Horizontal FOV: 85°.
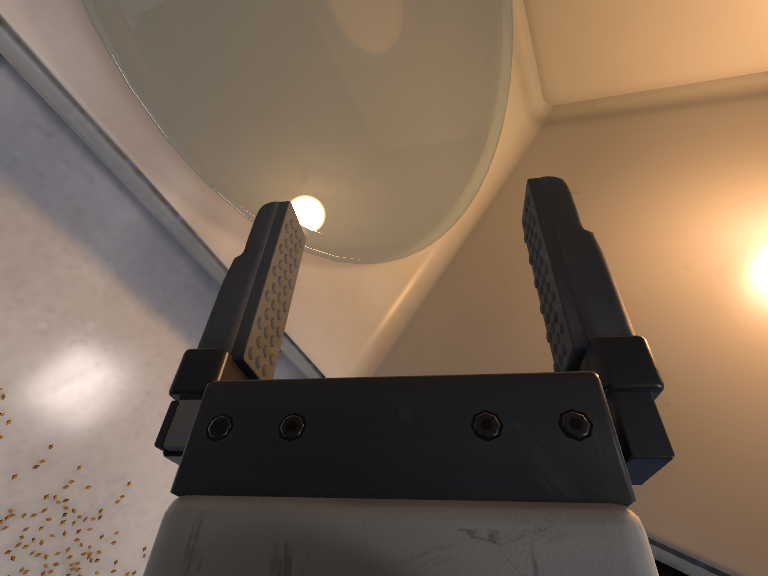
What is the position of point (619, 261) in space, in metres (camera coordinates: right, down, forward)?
(0.136, -0.015, 0.240)

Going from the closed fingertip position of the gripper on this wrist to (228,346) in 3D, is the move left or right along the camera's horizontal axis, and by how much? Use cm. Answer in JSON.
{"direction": "left", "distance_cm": 4.2}

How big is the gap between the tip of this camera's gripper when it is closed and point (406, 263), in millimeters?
162

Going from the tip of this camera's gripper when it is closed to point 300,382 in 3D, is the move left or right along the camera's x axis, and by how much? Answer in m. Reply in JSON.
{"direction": "left", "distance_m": 0.022}

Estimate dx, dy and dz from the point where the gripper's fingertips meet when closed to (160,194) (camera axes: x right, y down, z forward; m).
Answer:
(-0.099, -0.015, 0.043)

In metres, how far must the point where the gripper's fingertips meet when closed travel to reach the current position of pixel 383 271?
0.146

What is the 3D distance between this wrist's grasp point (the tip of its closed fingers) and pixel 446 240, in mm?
193

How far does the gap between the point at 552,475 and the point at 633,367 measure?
0.030m

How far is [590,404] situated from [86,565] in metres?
0.256

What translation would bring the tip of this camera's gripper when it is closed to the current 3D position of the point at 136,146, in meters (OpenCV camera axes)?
(-0.103, -0.031, 0.033)

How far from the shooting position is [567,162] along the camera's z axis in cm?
33.0

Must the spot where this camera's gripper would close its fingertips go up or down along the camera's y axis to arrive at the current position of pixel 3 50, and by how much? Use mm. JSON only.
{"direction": "up", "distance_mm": 59}

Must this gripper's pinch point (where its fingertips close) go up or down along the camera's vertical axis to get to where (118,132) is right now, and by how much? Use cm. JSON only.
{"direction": "up", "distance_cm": 3.5}

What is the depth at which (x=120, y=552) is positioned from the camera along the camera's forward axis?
0.216 meters

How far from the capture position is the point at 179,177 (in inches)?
6.84

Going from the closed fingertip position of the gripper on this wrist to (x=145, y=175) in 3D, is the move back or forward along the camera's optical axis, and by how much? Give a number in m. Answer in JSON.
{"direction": "forward", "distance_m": 0.038}

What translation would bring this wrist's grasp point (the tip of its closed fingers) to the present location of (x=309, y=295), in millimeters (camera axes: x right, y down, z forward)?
(-49, 28, 104)

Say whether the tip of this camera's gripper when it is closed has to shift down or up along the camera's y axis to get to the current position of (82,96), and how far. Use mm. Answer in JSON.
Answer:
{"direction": "up", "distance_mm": 44}

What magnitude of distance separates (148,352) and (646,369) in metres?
0.218

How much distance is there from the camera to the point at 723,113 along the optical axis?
29.1 cm
